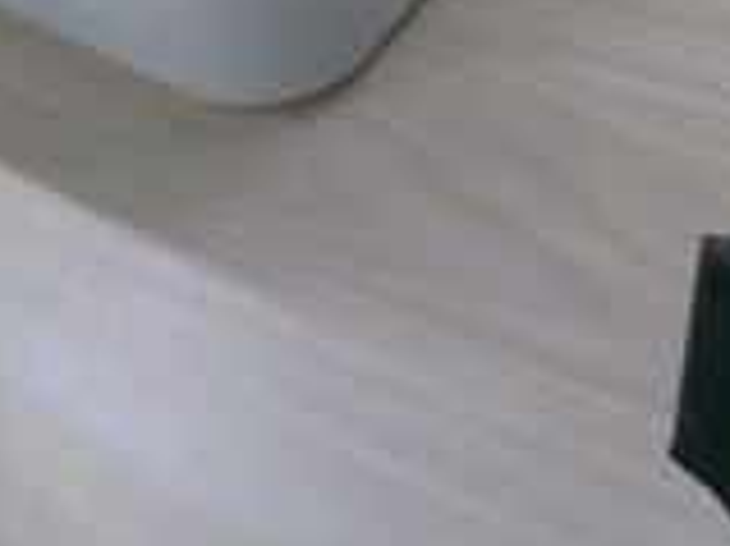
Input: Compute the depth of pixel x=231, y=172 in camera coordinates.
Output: Approximately 22.1 centimeters
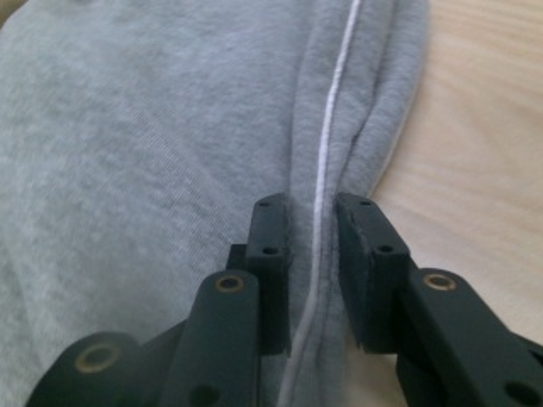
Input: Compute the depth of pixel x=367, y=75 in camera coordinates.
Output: Approximately 12.1 centimeters
